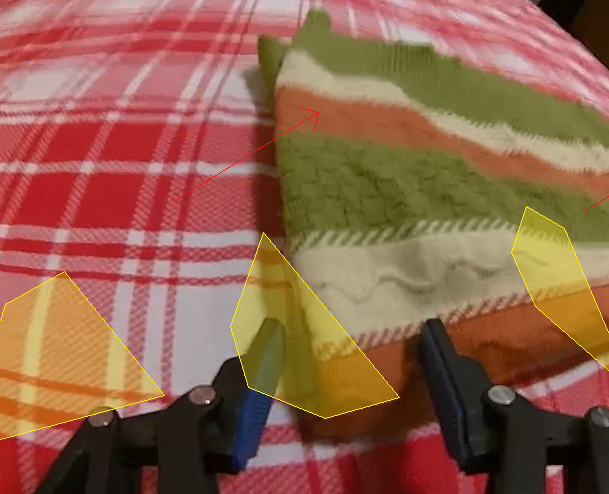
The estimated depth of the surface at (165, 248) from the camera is 14.1 cm.
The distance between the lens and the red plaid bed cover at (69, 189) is 14.7 cm.
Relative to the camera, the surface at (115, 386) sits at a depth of 10.6 cm.
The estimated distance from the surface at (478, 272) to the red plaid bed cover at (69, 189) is 19.0 cm.
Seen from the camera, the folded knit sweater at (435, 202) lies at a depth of 14.1 cm.
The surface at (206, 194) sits 15.9 cm from the camera.
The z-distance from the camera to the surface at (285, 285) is 14.1 cm.
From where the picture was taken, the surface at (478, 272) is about 12.4 cm away.
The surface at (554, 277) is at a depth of 13.2 cm.
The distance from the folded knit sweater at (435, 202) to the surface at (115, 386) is 14.4 cm.
